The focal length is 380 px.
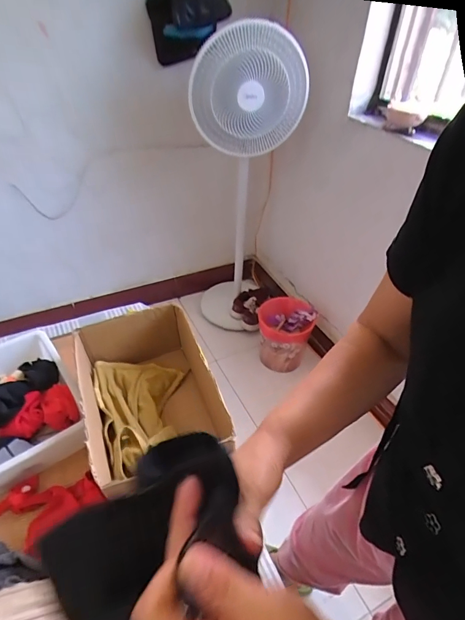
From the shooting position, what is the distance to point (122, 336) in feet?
3.127

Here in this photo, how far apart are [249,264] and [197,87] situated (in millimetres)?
1042

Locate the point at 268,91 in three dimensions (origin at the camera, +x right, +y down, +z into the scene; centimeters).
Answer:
(11.4, -69.8, 122.5)

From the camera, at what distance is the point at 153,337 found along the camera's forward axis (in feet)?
3.289

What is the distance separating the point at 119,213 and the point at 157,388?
0.815 m

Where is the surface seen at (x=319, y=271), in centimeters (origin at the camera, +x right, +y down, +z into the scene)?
(38.0, -16.8, 168.3)

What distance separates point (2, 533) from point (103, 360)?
0.400 metres

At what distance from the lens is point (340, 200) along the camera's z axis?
59.72 inches

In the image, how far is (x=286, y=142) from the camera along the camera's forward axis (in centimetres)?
138.8

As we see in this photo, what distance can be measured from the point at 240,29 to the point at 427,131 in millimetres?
619

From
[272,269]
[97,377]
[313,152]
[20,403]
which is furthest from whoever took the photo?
[272,269]

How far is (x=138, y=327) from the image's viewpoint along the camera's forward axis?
960mm

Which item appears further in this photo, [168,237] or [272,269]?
[272,269]

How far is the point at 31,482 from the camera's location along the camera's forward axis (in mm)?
809

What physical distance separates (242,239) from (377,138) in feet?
2.407

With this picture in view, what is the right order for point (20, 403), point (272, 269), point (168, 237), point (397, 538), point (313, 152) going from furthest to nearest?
point (272, 269)
point (168, 237)
point (313, 152)
point (20, 403)
point (397, 538)

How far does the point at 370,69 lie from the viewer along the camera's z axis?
118.4cm

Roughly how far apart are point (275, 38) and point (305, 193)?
0.548 metres

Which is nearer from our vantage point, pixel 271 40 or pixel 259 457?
pixel 259 457

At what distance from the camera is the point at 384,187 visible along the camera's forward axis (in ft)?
4.769

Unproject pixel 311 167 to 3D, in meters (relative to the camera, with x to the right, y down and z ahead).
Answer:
(0.298, -0.536, 1.451)

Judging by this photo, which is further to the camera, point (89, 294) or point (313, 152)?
point (89, 294)

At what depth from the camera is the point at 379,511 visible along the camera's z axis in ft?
1.418
